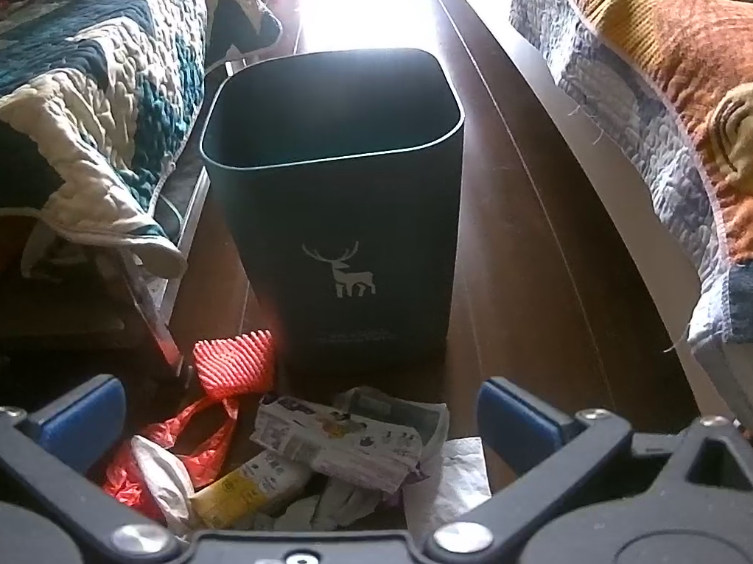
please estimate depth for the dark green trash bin The dark green trash bin sits 424mm from the camera.
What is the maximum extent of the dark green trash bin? End to end, the dark green trash bin spans about 319mm.
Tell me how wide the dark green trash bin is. The estimated width of the dark green trash bin is 183mm.
